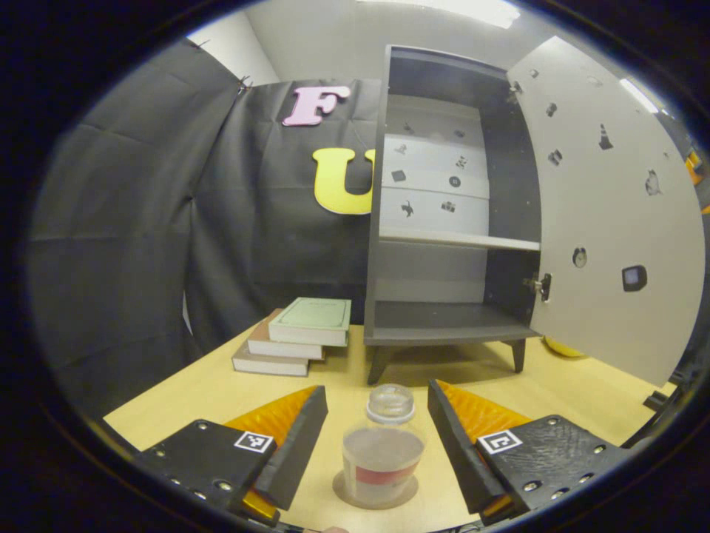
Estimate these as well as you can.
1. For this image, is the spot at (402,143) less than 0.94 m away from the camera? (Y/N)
Y
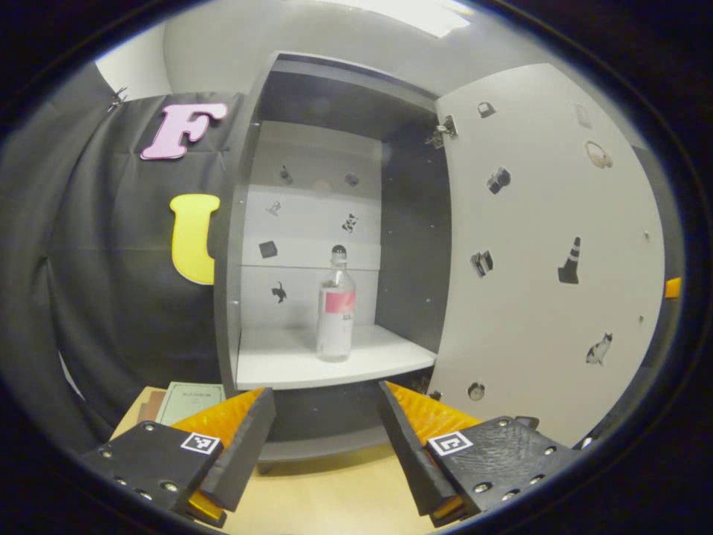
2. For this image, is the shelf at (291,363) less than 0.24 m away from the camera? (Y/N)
N
